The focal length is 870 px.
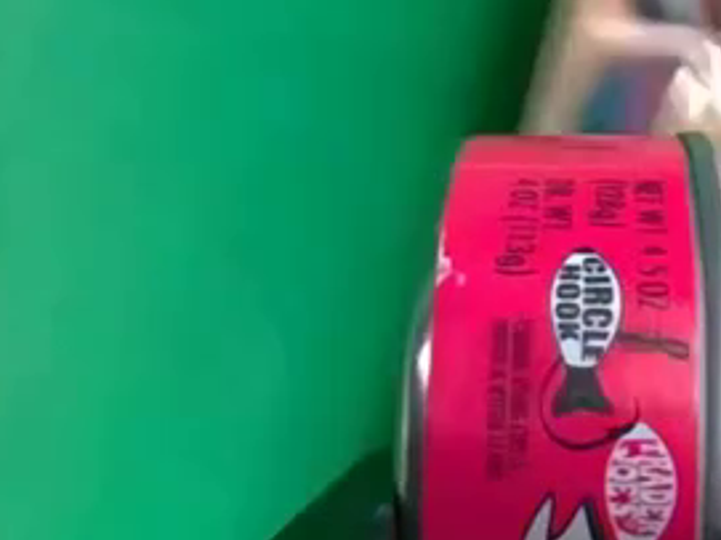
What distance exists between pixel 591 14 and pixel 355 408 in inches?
6.88

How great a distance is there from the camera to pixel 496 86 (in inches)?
14.15

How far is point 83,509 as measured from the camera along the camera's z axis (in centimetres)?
25.7

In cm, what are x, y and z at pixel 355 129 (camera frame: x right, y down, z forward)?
(-0.1, -4.8, 30.5)

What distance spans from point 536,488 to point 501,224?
2.8cm

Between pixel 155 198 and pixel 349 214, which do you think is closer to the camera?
pixel 155 198

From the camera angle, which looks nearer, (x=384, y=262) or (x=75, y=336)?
(x=75, y=336)

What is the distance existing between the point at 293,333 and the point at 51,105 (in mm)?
111

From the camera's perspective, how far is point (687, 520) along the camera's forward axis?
0.257 feet

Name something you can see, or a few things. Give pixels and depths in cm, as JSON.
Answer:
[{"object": "red-labelled tin", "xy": [562, 445], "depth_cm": 8.1}]

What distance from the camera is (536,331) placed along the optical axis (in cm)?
8.5

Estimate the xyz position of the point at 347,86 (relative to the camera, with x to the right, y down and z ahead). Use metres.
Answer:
(-0.003, -0.061, 0.298)

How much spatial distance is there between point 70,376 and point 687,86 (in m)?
0.23

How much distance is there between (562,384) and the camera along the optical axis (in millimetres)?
83

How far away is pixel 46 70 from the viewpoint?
22.4 centimetres

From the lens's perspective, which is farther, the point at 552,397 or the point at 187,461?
the point at 187,461

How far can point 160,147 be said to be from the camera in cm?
25.2

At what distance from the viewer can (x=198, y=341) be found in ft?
0.90
